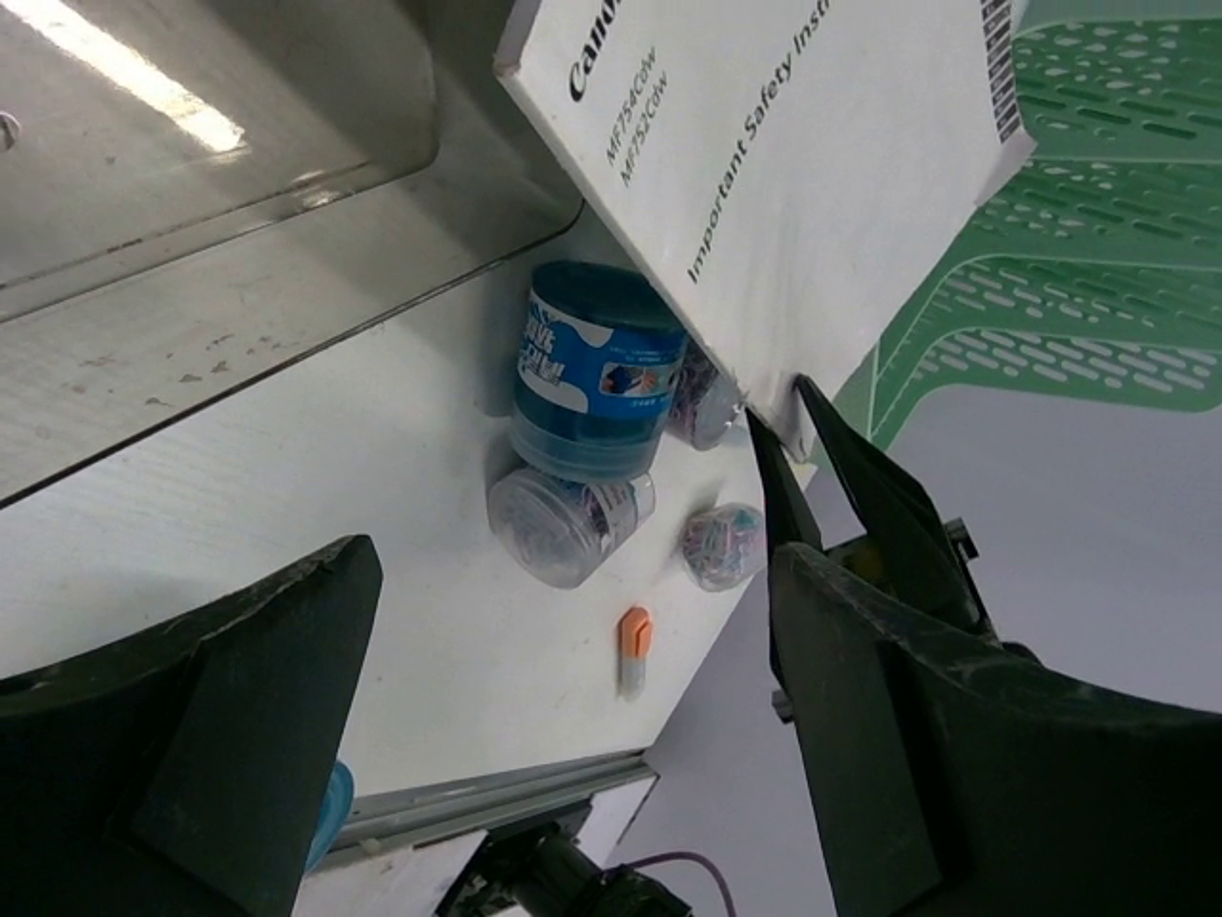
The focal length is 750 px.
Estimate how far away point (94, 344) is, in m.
0.181
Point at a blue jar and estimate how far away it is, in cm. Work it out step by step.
Location: (600, 358)
Edge pixels: (580, 480), (616, 269)
Span in the image = sqrt((616 - 580)^2 + (480 - 269)^2) = 214 px
Physical span ≈ 8.3 cm
Distance from the camera = focal length * physical span / span in the image = 750 * 8.3 / 214 = 29.1 cm
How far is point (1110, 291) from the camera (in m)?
0.521
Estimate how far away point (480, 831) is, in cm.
52.4
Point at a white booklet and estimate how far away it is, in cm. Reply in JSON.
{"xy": [787, 157], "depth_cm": 23.9}
